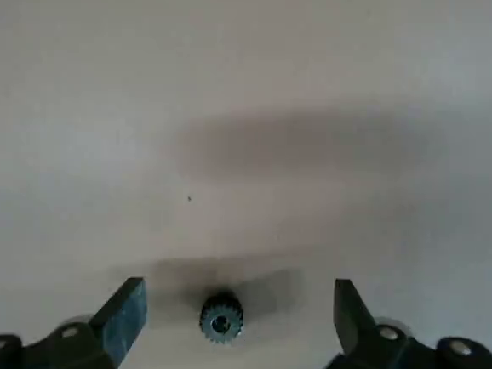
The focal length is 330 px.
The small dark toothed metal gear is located 2.6 centimetres from the end effector's fingertips.
